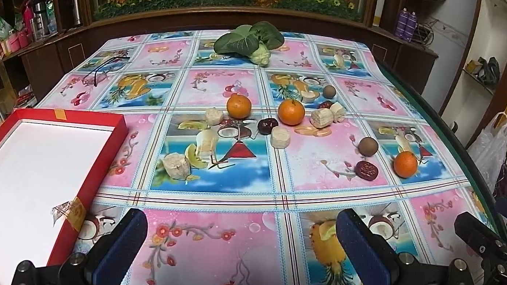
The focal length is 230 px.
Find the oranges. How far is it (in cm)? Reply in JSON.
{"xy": [291, 112], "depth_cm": 27.7}
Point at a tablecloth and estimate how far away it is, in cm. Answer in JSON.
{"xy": [208, 263], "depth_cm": 16.1}
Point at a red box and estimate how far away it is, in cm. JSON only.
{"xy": [105, 153], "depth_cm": 21.5}
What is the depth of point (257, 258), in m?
0.166
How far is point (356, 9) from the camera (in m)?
1.109
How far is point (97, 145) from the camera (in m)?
0.243
